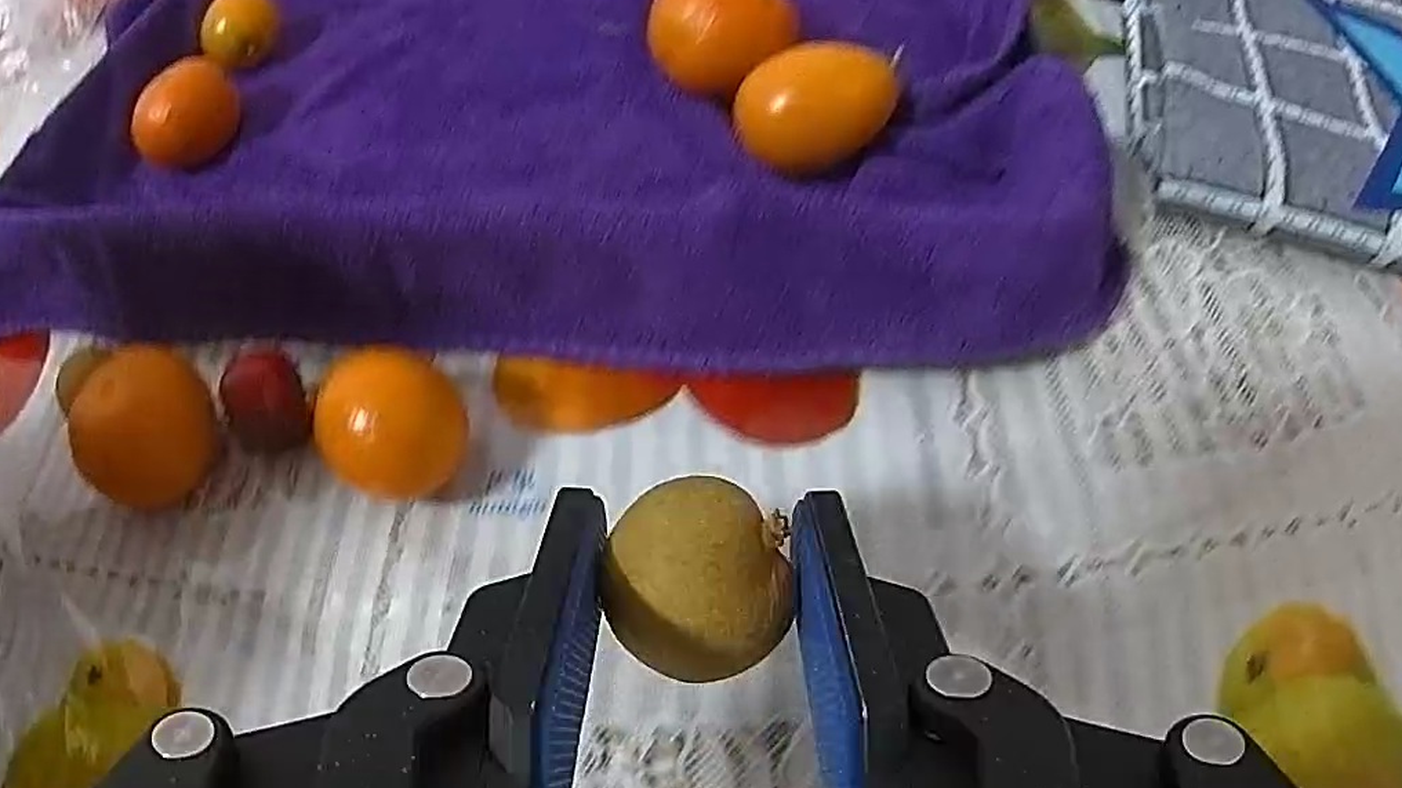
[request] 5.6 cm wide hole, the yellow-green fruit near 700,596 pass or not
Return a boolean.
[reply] True
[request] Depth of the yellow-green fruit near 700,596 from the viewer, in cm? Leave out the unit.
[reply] 10
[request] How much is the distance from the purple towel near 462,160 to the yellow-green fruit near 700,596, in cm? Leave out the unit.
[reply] 17
